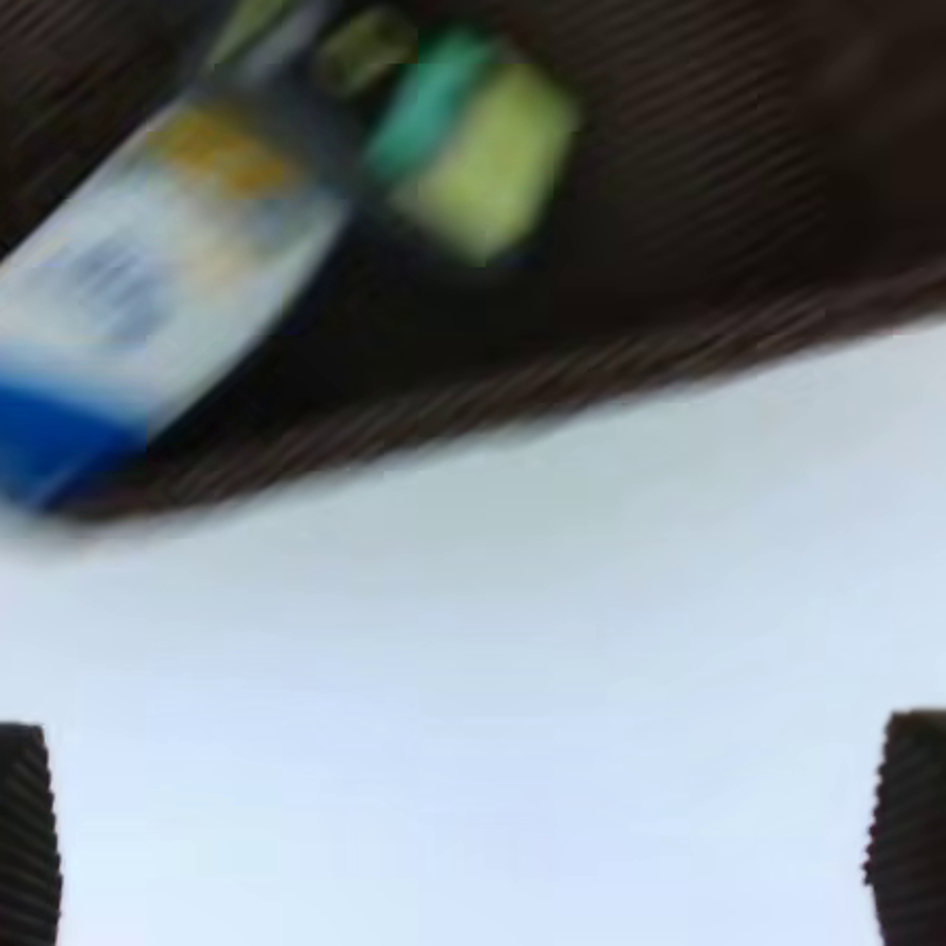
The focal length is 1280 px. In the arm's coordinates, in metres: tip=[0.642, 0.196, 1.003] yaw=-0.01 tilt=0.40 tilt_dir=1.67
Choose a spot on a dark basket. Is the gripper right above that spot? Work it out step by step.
Dark basket: pixel (826, 155)
Where the gripper would land: (478, 532)
Offset right in the image ~ 0.107 m
Offset up in the image ~ 0.116 m
Image right, in the arm's axes = (cos(yaw), sin(yaw)) = (cos(-0.01), sin(-0.01)) = (1.000, -0.010)
Image up, in the arm's axes = (-sin(yaw), cos(yaw)) = (0.010, 1.000)
Move = offset right * image right + offset up * image up = 0.107 * (1.000, -0.010) + 0.116 * (0.010, 1.000) = (0.108, 0.115) m
Target = tip + move = (0.642, 0.196) + (0.108, 0.115) = (0.750, 0.311) m
Distance to move = sqrt(0.108**2 + 0.115**2) = 0.158 m
Lined up (within 0.02 m)? 0.158 >= 0.02, so no
